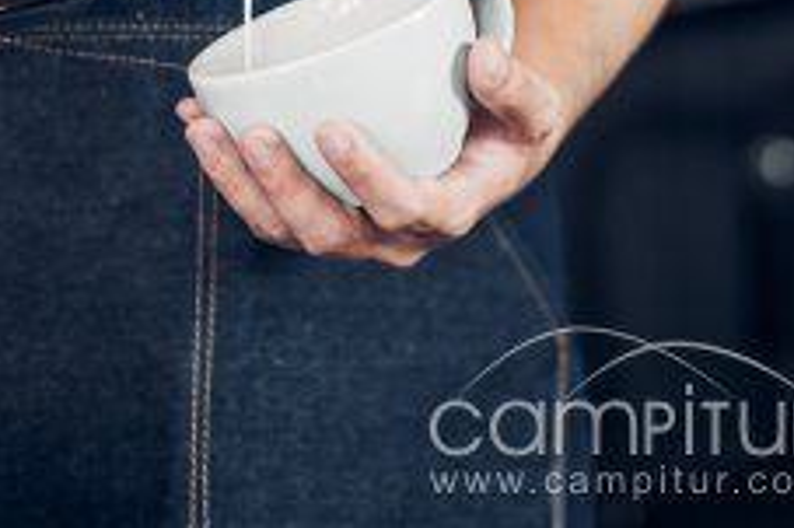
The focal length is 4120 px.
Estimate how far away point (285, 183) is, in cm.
134.8
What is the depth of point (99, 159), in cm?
147.4
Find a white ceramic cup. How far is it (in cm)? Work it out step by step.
Position in the image: (362, 64)
Opposite edges: (201, 103), (512, 29)
Size in pixels = √((512 - 201)² + (103 - 29)²) = 320 px
Actual size ≈ 10.5 cm
Distance from the camera = focal length × actual size / size in pixels = 4120 × 10.5 / 320 = 135.2 cm
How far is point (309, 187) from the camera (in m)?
1.355
